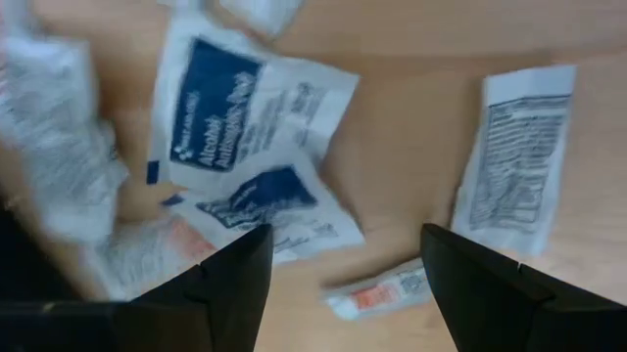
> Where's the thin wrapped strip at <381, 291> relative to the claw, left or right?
Right.
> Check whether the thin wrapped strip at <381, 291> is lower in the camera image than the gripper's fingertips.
Yes.
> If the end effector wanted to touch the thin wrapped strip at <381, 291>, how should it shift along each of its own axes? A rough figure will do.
0.02 meters to the right, 0.03 meters down, 0.01 meters forward.
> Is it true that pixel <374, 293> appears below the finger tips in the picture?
Yes.
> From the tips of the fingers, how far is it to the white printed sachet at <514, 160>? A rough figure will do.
0.06 meters.
